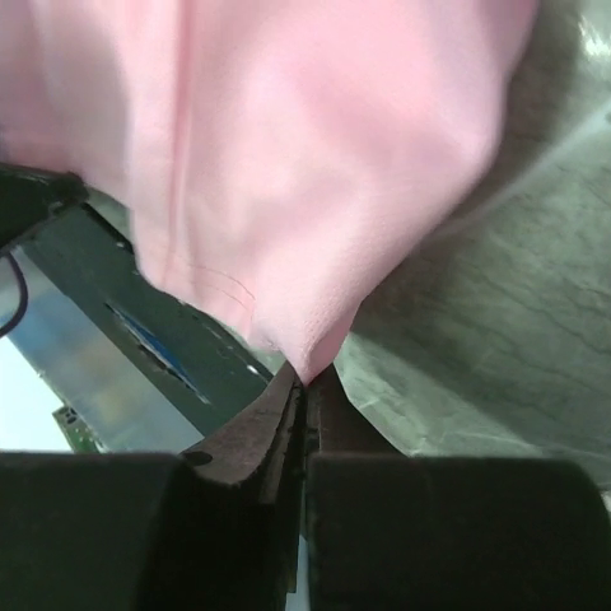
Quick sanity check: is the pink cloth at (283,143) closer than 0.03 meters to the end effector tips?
no
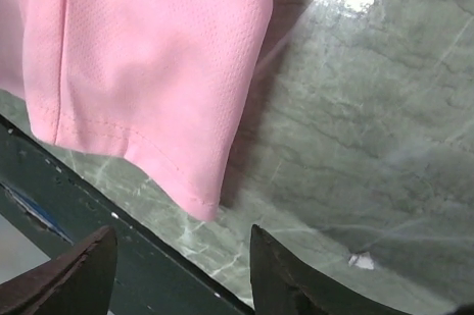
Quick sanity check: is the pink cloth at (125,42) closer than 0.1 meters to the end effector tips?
yes
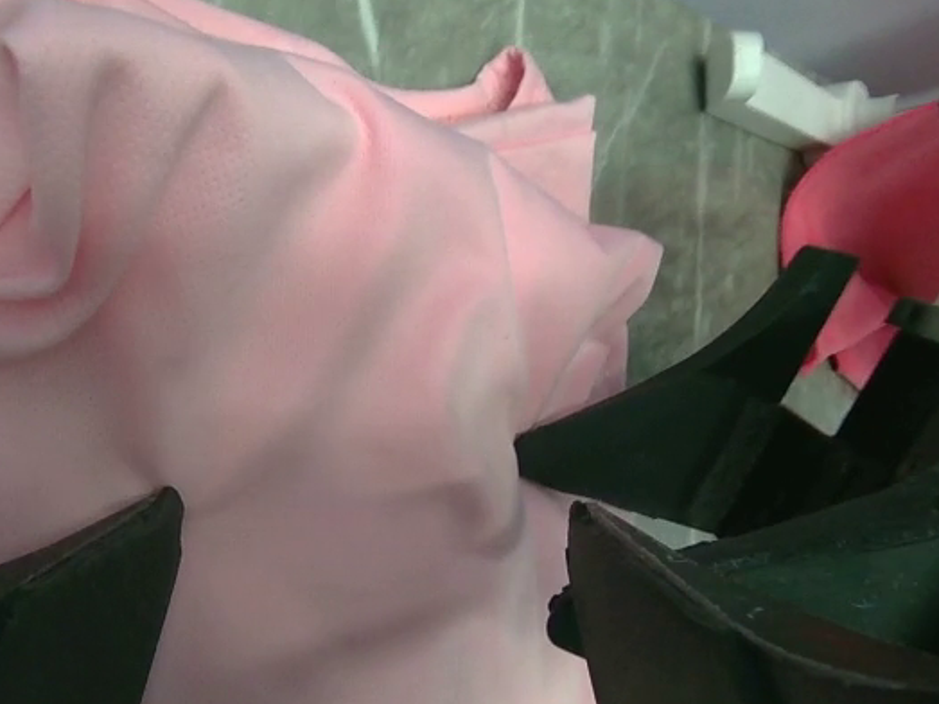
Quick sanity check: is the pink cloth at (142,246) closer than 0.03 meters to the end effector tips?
no
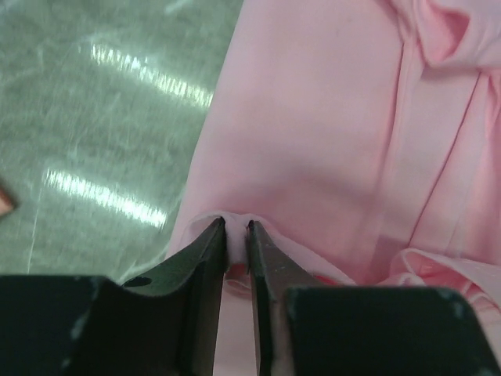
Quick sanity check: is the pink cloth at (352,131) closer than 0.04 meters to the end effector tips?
no
